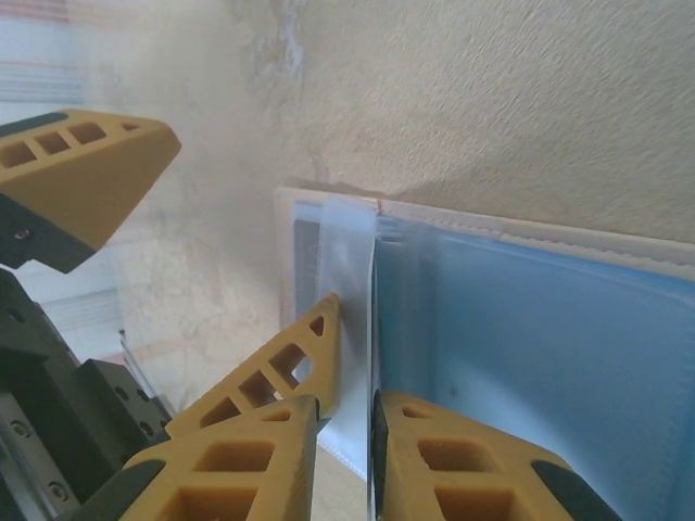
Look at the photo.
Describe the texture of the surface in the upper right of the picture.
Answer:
It is beige with a fine, wrinkled, leather-like grain.
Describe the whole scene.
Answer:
A robot gripper with yellow and dark grey fingers is pinching a thin, pale flap on a flat blue item with a light stitched border. The item lies on a beige textured surface, and some pale striped material is visible at the left.
Tell me the distance between the blue pocket at (x=543, y=326) and the spot at (x=336, y=229).
Answer:
7.5 cm
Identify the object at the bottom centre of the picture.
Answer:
It is a pair of gripper fingers with cut-out holes, closed around a thin upright edge.
